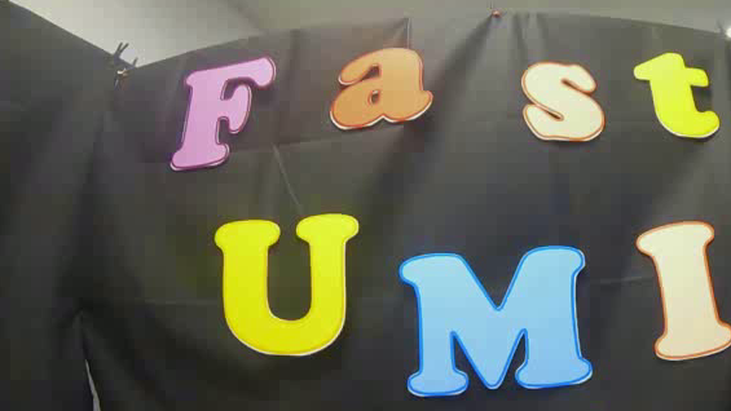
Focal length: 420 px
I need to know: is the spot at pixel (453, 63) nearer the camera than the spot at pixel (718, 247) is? nope
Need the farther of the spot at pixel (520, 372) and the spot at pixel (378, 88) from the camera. the spot at pixel (378, 88)
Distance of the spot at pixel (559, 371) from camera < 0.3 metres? nope
